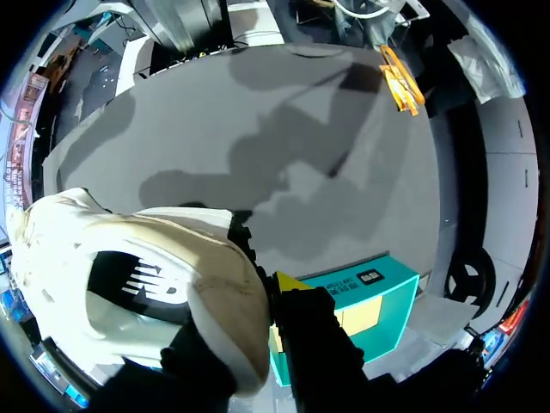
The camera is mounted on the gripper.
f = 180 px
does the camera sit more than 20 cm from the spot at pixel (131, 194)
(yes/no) yes
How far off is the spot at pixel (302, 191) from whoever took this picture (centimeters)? It's roughly 39.4 cm from the lens.
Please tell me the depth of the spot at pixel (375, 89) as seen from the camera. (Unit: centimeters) Roughly 36.7 cm from the viewpoint.
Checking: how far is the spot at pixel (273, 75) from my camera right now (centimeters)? Roughly 35.7 cm from the viewpoint.
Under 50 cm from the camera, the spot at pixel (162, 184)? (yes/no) yes
